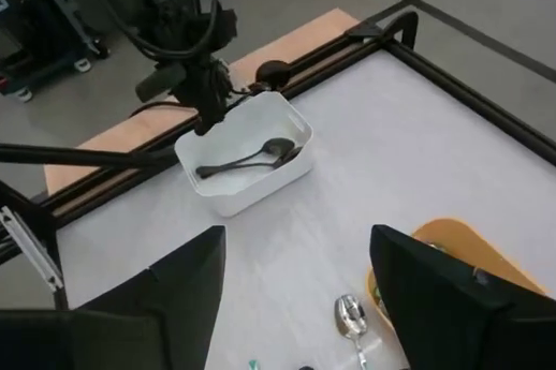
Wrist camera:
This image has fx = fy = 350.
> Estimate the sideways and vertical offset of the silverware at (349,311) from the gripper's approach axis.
Move the gripper 95 millimeters right and 248 millimeters down.
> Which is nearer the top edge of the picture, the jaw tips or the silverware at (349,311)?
The jaw tips are nearer the top of the picture than the silverware at (349,311).
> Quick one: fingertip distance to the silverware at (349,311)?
I'd put it at 361 millimeters.
